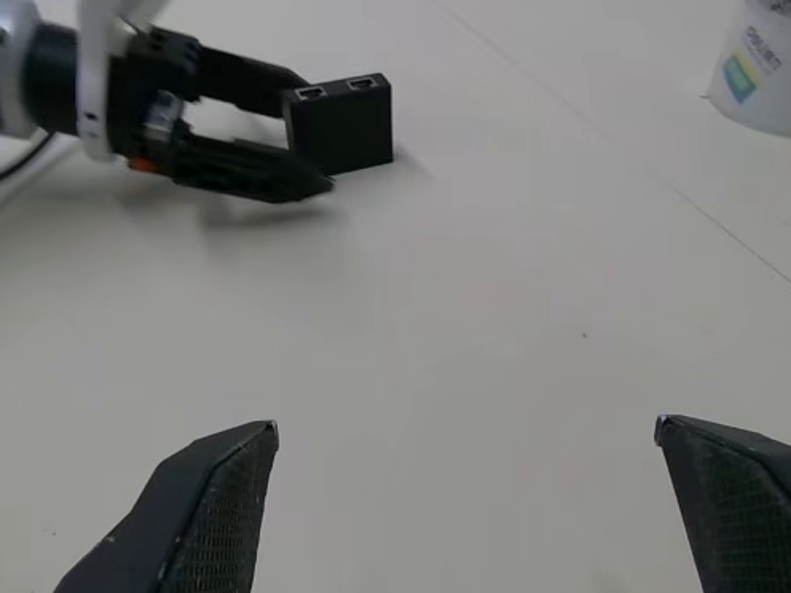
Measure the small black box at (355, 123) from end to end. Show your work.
Real size ~ 5.1 cm
Edge pixels: (289, 136), (391, 117)
Apparent size = sqrt((391 - 289)**2 + (136 - 117)**2) = 104 px
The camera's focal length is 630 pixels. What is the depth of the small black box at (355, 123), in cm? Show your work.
Distance from the camera = focal length * real size / apparent size = 630 * 5.1 / 104 = 30.9 cm
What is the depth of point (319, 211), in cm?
29.7
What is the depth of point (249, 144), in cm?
27.8
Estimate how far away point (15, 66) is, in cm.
25.2
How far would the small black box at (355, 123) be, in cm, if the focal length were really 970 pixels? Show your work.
Distance from the camera = focal length * real size / apparent size = 970 * 5.1 / 104 = 47.6 cm
